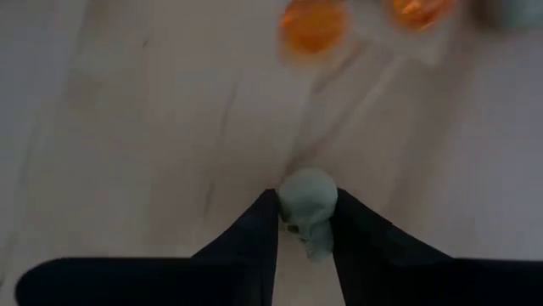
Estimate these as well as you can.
Of the spot at pixel (65,182) and the spot at pixel (148,275), nearest the camera position is the spot at pixel (148,275).
From where the picture was taken, the pale cream skull trinket at (307,202) is about 93 millimeters away.
Along the camera's viewing axis, the spot at pixel (296,92) is 110 millimeters out.
The camera is separated from the spot at pixel (394,42) by 111 millimeters.
From the lens, the spot at pixel (140,252) is about 109 millimeters away.
